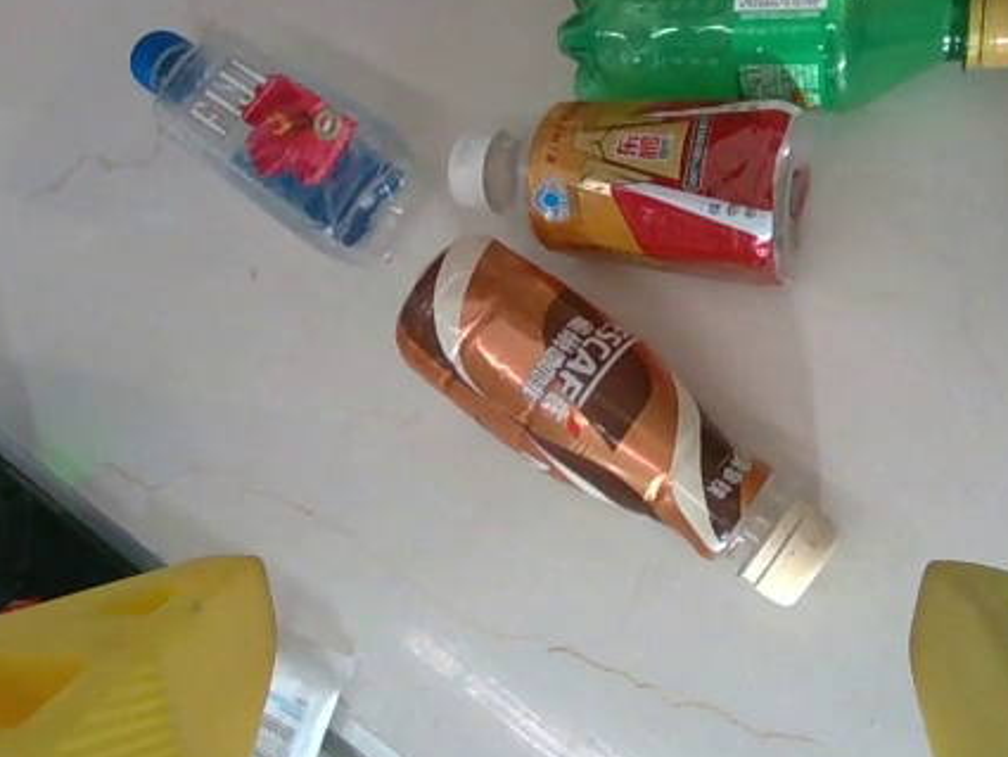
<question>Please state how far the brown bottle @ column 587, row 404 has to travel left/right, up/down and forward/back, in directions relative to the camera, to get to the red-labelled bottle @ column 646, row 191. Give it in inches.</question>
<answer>Right 0.8 inches, up 2.8 inches and forward 0.4 inches</answer>
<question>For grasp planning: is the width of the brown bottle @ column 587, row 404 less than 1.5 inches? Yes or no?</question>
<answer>No</answer>
